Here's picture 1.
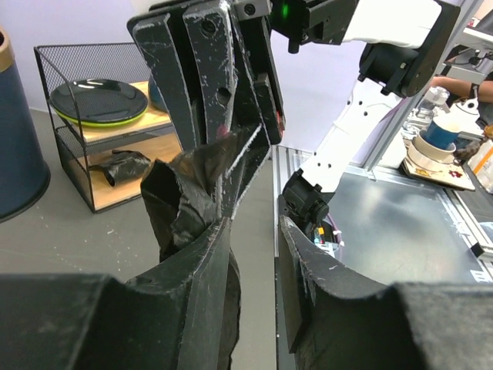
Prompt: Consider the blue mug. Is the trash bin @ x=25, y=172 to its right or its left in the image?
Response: Left

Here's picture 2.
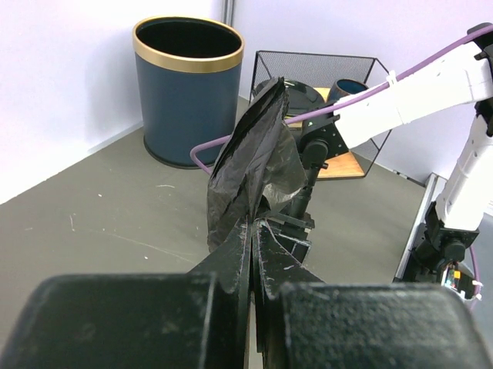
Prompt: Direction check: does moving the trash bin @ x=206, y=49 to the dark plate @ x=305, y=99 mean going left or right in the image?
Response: Right

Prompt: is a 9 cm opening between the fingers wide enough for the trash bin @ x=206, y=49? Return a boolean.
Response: False

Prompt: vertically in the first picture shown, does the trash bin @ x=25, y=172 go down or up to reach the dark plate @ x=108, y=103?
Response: Up

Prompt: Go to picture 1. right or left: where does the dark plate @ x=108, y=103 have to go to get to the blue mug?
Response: Right

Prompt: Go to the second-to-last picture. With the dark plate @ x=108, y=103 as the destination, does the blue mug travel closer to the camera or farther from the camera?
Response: Closer

